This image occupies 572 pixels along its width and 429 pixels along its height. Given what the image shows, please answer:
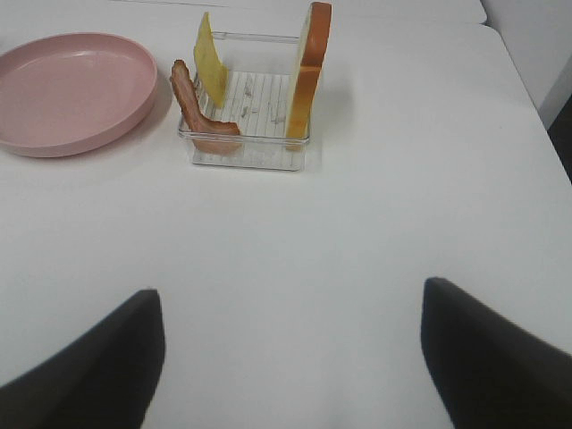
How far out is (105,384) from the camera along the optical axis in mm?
85

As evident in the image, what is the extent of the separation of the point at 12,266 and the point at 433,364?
1.282 ft

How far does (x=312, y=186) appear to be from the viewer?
1.518 feet

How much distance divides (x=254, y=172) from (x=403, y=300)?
19.8 centimetres

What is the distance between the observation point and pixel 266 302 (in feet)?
1.24

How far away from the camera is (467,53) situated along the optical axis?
627mm

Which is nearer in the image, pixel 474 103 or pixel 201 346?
pixel 201 346

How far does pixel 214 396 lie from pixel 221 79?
370 mm

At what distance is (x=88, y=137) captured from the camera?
1.501 ft

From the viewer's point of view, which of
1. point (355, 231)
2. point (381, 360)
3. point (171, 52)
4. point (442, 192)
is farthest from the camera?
point (171, 52)

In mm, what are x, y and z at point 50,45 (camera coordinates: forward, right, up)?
(568, -296, 192)

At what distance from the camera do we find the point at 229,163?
1.550 feet

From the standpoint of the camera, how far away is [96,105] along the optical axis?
52.5 cm

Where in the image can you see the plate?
(72, 89)

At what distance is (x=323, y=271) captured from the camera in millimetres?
398

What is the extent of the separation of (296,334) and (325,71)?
1.193 feet

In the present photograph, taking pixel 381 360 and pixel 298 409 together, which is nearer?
pixel 298 409

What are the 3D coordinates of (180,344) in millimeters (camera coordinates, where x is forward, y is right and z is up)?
(352, -83, -115)
